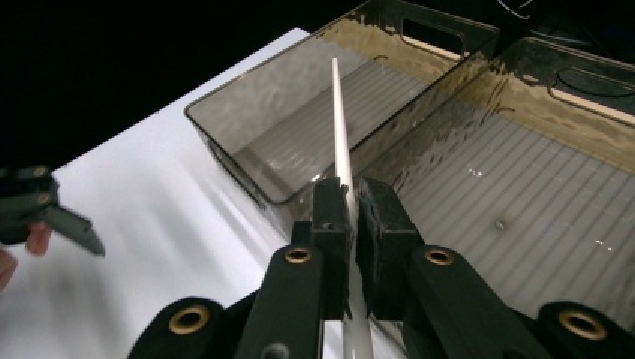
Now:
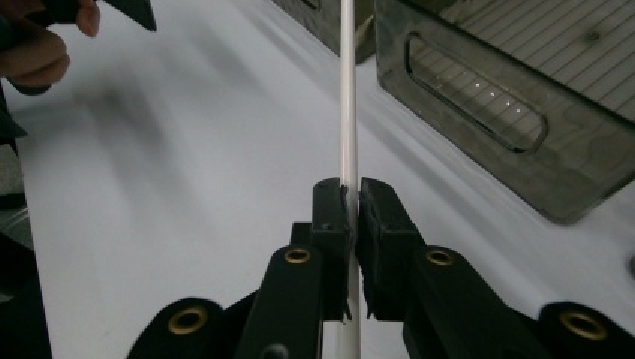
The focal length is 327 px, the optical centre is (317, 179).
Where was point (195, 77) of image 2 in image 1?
[152, 259]
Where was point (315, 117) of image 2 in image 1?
hidden
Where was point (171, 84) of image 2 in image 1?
[128, 267]
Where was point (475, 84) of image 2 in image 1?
hidden
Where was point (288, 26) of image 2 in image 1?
[240, 201]
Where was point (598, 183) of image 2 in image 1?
out of view
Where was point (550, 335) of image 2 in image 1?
on the gripper
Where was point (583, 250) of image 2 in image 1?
out of view
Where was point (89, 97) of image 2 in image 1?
[44, 282]
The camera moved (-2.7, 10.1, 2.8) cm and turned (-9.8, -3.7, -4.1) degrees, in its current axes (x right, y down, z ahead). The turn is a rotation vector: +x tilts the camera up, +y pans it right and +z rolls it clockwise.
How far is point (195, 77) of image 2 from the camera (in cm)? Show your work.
Same point in image 1: (152, 259)
Lens distortion: small
Corrected for the turn = (152, 259) rotated by (9.8, 3.7, 4.1) degrees = (178, 190)
Shift in y = 190 - 77 = 113 px
Pixels from centre = 190 - 179 = 11 px
Depth = (focal length * move down - pixels from centre * move ahead) / shift = (327 * 10.1 - 11 * 2.8) / 113 = (3302.7 - 30.8) / 113 = 3271.9 / 113 = 29.0 cm
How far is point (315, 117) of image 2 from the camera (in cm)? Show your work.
Same point in image 1: hidden, so can't triangulate
Depth by eye ~ 23.5 cm
